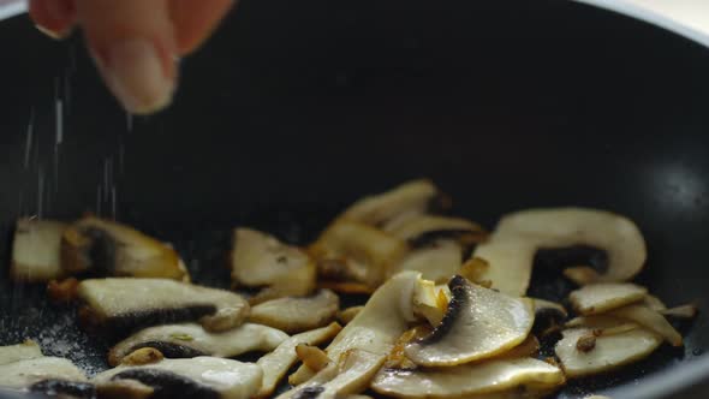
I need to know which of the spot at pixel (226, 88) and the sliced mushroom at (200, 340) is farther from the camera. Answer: the spot at pixel (226, 88)
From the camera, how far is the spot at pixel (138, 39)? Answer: ~25.7 cm
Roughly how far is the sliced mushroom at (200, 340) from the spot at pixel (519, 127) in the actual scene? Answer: ~12.3 cm
